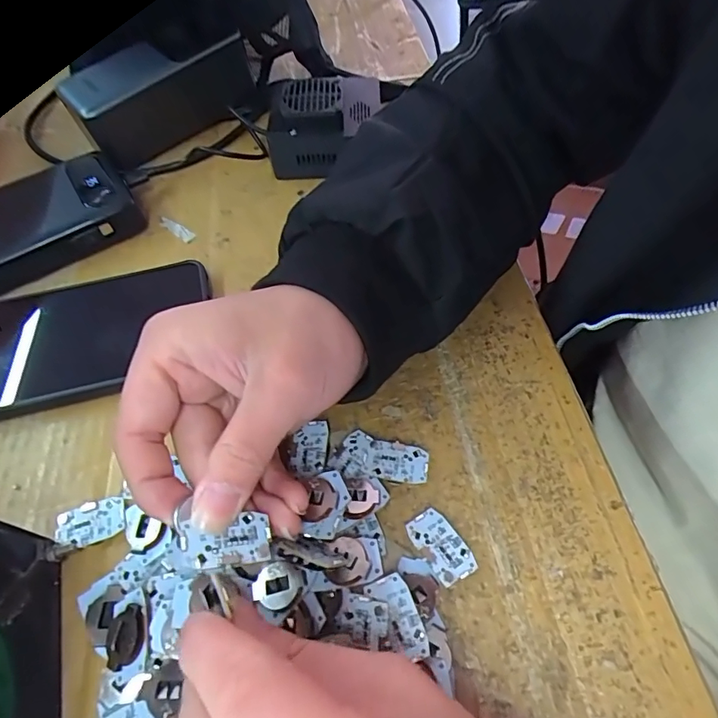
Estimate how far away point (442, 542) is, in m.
0.19
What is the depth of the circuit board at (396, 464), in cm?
21.8
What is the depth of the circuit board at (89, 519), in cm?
20.9
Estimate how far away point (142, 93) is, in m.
0.32
